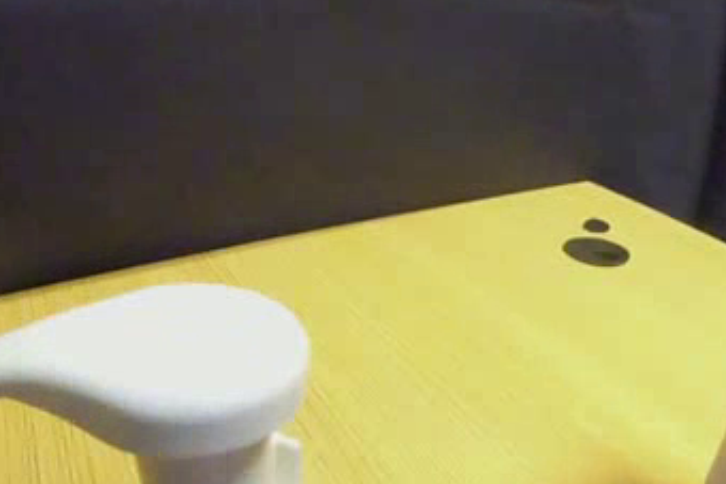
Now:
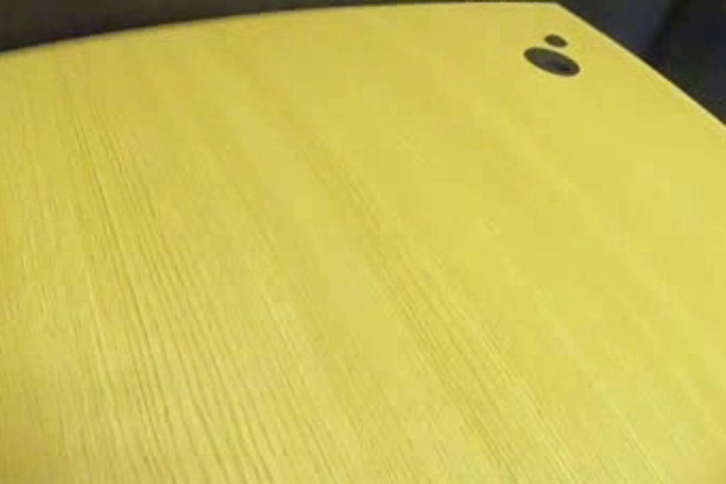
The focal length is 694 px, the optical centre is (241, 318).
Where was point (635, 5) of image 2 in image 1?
[673, 167]
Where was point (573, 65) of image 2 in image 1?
[621, 251]
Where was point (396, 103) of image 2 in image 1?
[417, 329]
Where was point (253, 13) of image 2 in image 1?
[243, 238]
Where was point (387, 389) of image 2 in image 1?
out of view
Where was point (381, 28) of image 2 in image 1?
[394, 240]
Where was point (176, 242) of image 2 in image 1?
out of view
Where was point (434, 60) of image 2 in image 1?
[459, 270]
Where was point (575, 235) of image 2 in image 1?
[661, 465]
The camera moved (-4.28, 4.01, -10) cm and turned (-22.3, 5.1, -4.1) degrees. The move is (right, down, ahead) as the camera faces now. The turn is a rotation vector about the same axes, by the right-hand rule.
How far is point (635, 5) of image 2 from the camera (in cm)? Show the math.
Same point in image 1: (673, 167)
Lens distortion: too large to triangulate
Estimated depth ≈ 69.7 cm
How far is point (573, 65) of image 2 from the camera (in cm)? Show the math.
Same point in image 1: (621, 251)
Lens distortion: too large to triangulate
Estimated depth ≈ 59.8 cm
